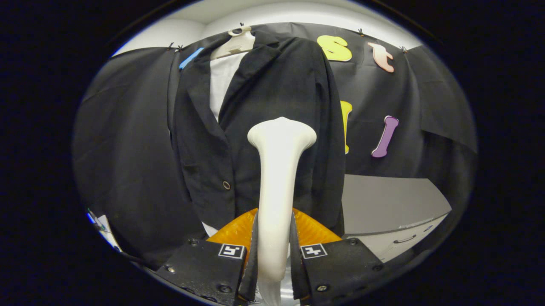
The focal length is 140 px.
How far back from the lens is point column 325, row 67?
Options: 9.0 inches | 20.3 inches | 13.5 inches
9.0 inches
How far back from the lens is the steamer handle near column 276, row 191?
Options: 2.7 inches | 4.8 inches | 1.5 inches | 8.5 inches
4.8 inches
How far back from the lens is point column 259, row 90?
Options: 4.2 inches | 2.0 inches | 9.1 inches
9.1 inches
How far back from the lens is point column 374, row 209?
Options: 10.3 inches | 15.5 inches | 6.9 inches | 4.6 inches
10.3 inches
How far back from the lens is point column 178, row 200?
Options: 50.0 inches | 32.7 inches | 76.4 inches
32.7 inches
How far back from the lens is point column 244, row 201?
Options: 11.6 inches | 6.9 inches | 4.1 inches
11.6 inches
